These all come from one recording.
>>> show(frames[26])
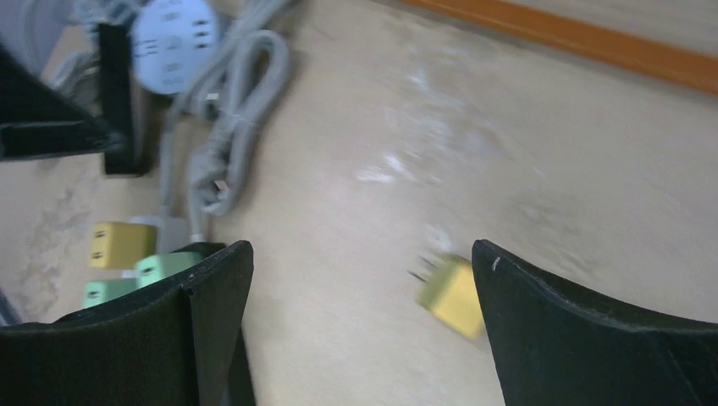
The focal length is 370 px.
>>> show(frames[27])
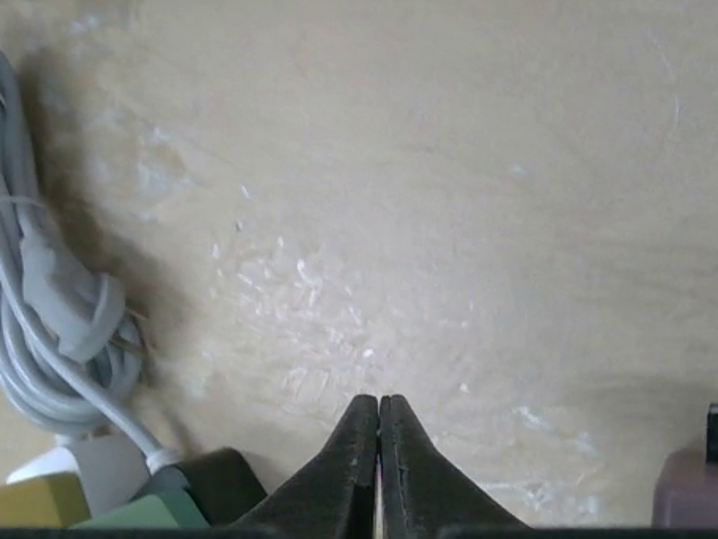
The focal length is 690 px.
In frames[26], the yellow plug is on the left.
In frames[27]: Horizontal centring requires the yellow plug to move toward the right.
